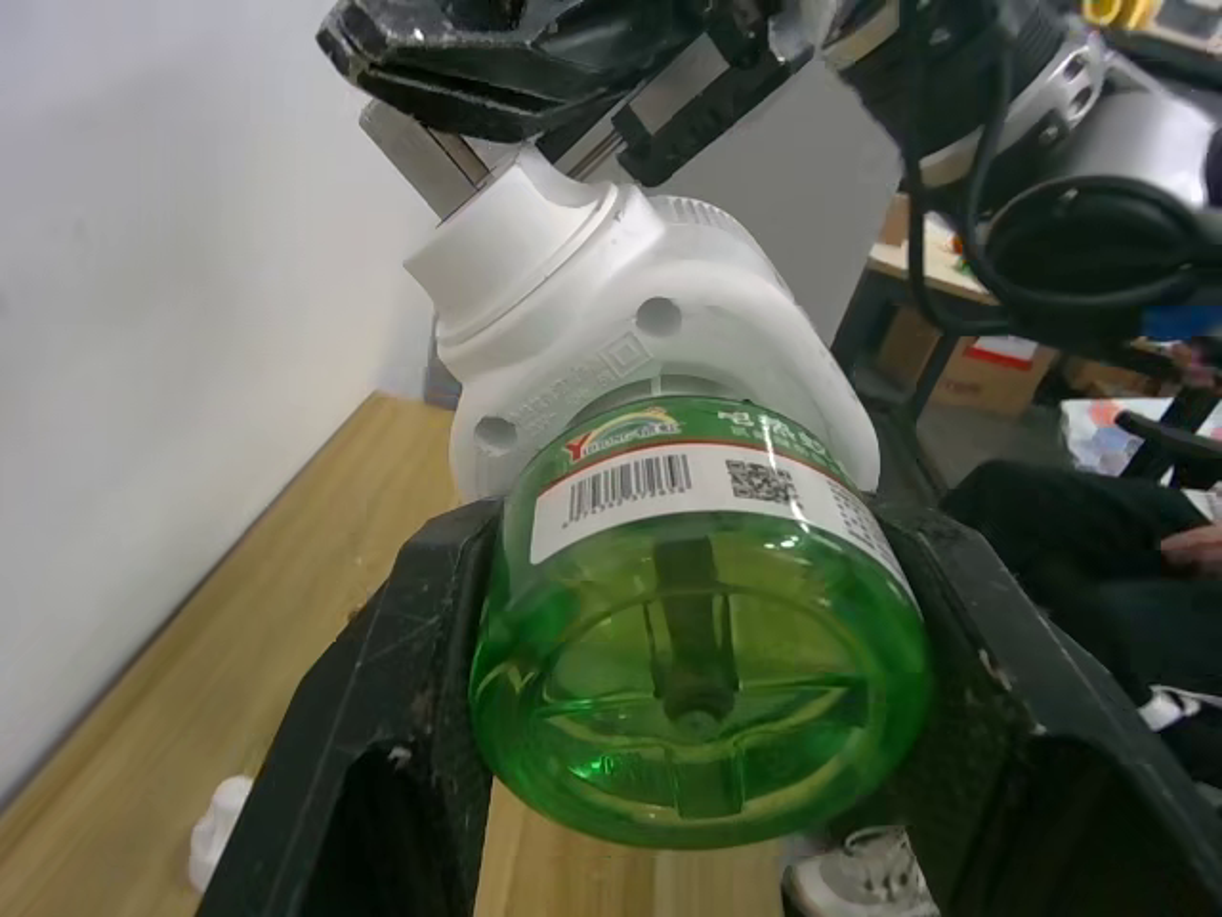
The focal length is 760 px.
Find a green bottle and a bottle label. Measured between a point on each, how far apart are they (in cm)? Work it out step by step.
Green bottle: pixel (701, 677), depth ≈ 6.9 cm
Bottle label: pixel (673, 457), depth ≈ 7.1 cm
Offset in the image plane ≈ 2.0 cm
Depth offset = 7.1 − 6.9 = 0.2 cm
Straight-line distance = √(offset in the image plane² + depth offset²) = √(2.0² + 0.2²) = 2.0 cm
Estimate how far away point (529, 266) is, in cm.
9.5
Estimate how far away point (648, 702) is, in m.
0.07
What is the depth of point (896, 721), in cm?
6.9
